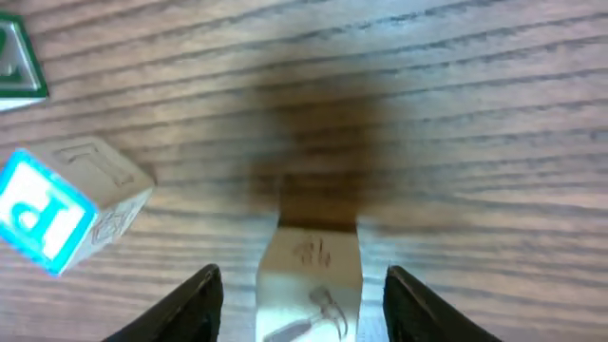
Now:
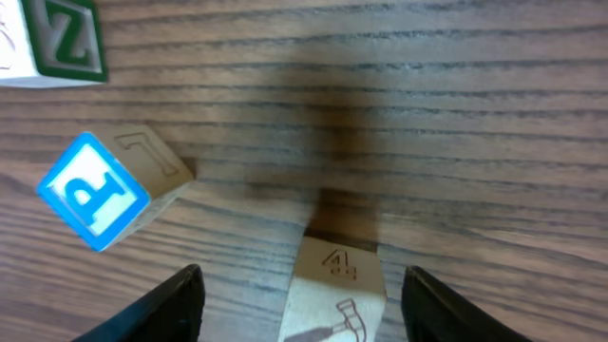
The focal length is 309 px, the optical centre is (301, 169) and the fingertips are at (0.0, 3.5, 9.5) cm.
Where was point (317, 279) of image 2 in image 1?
[287, 272]
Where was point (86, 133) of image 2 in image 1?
[20, 151]
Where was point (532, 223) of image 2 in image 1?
[519, 178]
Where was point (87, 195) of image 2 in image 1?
[33, 217]
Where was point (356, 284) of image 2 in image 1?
[329, 271]
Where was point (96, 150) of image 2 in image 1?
[33, 167]
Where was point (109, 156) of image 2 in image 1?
[48, 171]
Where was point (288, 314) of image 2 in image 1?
[261, 312]
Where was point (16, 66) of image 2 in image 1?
out of view
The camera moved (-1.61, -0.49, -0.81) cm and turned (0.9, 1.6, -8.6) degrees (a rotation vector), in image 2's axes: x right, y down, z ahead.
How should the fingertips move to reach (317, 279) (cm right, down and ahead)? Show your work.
Same point in image 1: (287, 272)
Lens distortion: small
Corrected for the turn = (287, 272) rotated by (-0.9, -1.6, 8.6) degrees = (263, 274)
Parallax in x = 263 − 317 = -54 px
Pixels from centre = 263 − 301 = -38 px
Depth = (focal length × move right − pixels from centre × move ahead) / parallax = (309 × (-1.61) − (-38) × (-0.81)) / (-54) = (-497.49 − 30.78) / (-54) = -528.27 / (-54) = 9.8 cm
Right of the camera = (x − centre x) × depth / focal length = (317 − 301) × 9.8 / 309 = 0.5 cm
Down from the camera = (y − centre y) × depth / focal length = (279 − 169) × 9.8 / 309 = 3.5 cm
From the fingertips = (right, down, depth) − fingertips = (0.5, 3.5, 9.8) − (0.0, 3.5, 9.5) = (0.5, 0.0, 0.3) cm
Between the fingers? yes
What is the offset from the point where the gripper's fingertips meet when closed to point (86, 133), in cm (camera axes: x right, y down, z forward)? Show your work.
Same point in image 1: (20, 151)
Lens distortion: small
Corrected for the turn = (20, 151) rotated by (-0.9, -1.6, 8.6) degrees = (10, 112)
Parallax in x = 10 − 86 = -76 px
Pixels from centre = 10 − 301 = -291 px
Depth = (focal length × move right − pixels from centre × move ahead) / parallax = (309 × (-1.61) − (-291) × (-0.81)) / (-76) = (-497.49 − 235.71) / (-76) = -733.2 / (-76) = 9.6 cm
Right of the camera = (x − centre x) × depth / focal length = (86 − 301) × 9.6 / 309 = -6.7 cm
Down from the camera = (y − centre y) × depth / focal length = (133 − 169) × 9.6 / 309 = -1.1 cm
From the fingertips = (right, down, depth) − fingertips = (-6.7, -1.1, 9.6) − (0.0, 3.5, 9.5) = (-6.7, -4.6, 0.1) cm
Between the fingers? no
